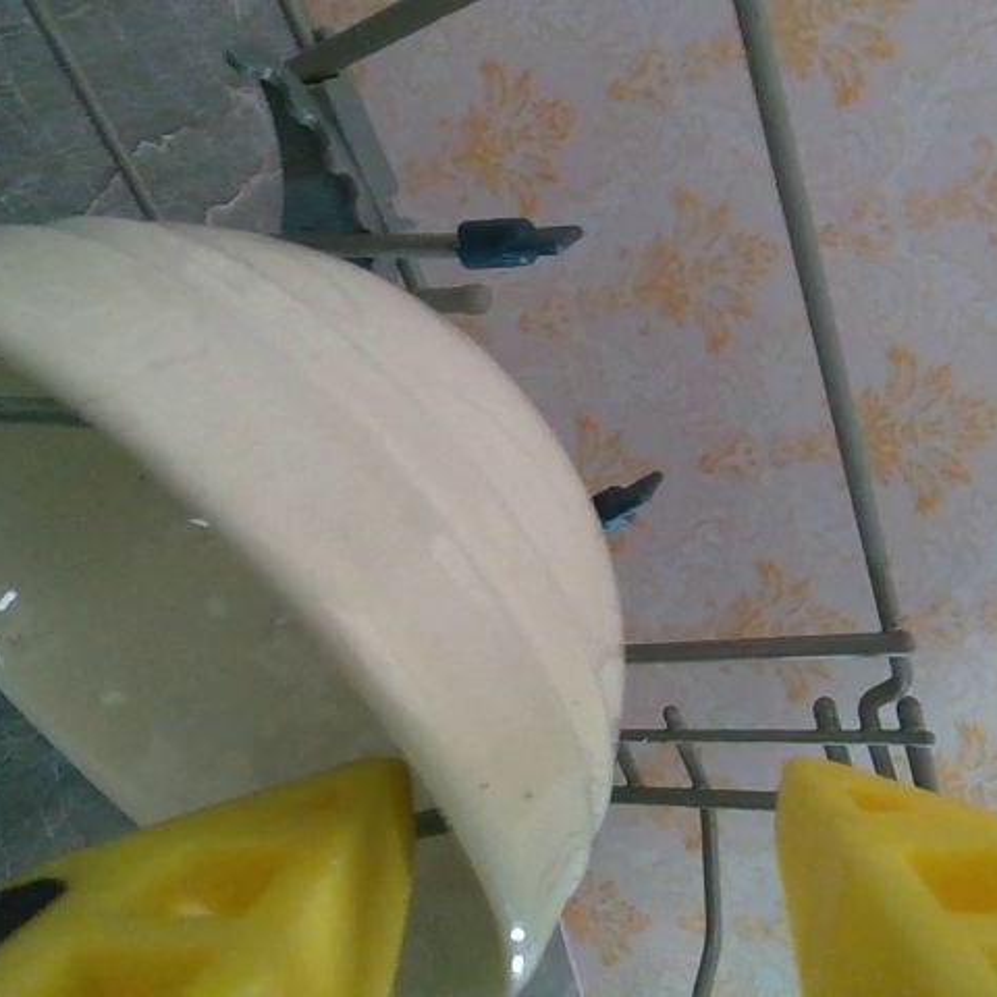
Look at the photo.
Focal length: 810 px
As seen from the wrist camera, should the dish rack at (339, 185) be pushed left or right so that it lines up with the gripper?
Right
I need the gripper to get away from the cream bowl at (310, 551). In the image, should it go down or up?
Down
Which direction should the gripper move sideways to line up with the cream bowl at (310, 551)?
Left
